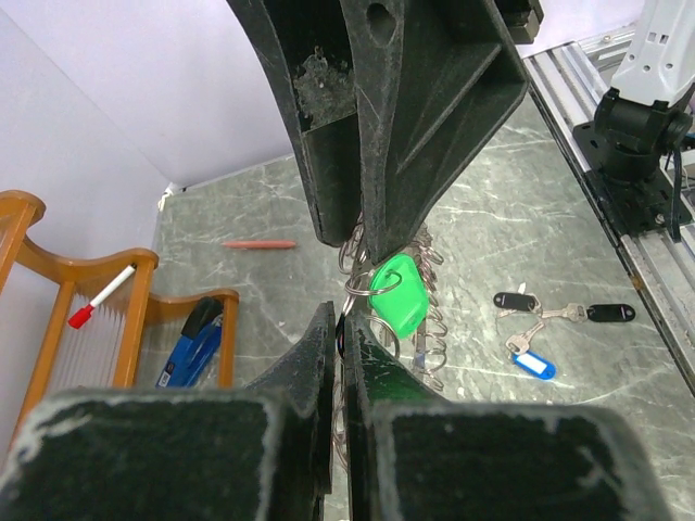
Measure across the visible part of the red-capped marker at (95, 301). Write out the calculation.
Actual size ~ 10.1 cm
Edge pixels: (71, 327), (131, 266)
Size in pixels = sqrt((131 - 71)**2 + (327 - 266)**2) = 86 px
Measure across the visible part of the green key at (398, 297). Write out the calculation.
Actual size ~ 2.1 cm
Edge pixels: (377, 315), (422, 279)
Size in pixels = sqrt((422 - 377)**2 + (315 - 279)**2) = 58 px
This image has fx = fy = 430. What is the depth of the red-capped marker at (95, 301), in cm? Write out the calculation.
Depth = focal length * actual size / size in pixels = 430 * 10.1 / 86 = 50.5 cm
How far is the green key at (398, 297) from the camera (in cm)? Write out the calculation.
Depth = focal length * actual size / size in pixels = 430 * 2.1 / 58 = 15.6 cm
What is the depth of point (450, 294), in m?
0.56
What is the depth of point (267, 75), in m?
0.14
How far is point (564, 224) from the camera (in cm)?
56.0
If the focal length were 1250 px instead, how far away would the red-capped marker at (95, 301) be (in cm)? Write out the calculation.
Depth = focal length * actual size / size in pixels = 1250 * 10.1 / 86 = 146.8 cm
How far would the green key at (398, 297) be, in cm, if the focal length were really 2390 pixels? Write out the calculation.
Depth = focal length * actual size / size in pixels = 2390 * 2.1 / 58 = 86.5 cm
